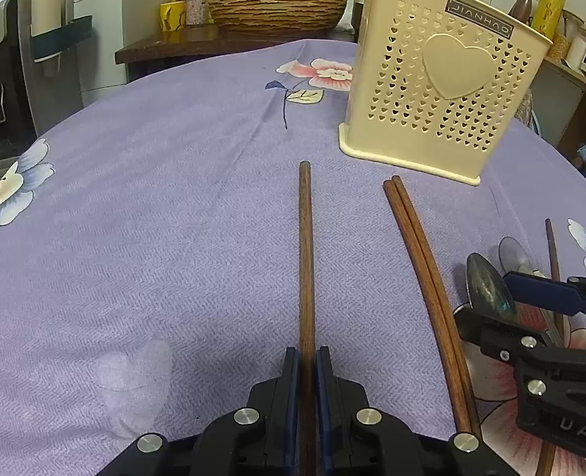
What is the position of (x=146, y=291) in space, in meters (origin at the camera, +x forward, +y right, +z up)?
(0.140, -0.072, -0.024)

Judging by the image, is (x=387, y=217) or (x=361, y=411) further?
(x=387, y=217)

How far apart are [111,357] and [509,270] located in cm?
22.5

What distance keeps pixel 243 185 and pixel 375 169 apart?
0.104 metres

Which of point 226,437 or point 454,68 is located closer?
point 226,437

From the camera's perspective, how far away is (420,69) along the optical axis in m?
0.186

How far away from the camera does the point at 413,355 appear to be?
13.0 centimetres

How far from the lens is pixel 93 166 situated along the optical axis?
0.210 m

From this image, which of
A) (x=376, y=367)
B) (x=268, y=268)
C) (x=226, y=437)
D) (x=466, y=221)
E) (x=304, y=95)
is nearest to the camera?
(x=226, y=437)

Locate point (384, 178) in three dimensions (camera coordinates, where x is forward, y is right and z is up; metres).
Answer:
(0.230, 0.069, 0.047)

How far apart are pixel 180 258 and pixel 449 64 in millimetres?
216

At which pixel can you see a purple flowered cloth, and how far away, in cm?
[143,219], 17.4 cm

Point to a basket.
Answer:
(276, 8)

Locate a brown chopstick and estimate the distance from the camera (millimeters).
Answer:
(305, 251), 166 millimeters

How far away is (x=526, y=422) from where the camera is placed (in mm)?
71

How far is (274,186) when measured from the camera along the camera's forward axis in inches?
8.09

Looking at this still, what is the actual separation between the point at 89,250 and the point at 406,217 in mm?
195

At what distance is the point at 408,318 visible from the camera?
0.144 metres

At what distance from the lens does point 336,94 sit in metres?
0.340

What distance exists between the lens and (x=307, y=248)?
16.8 cm
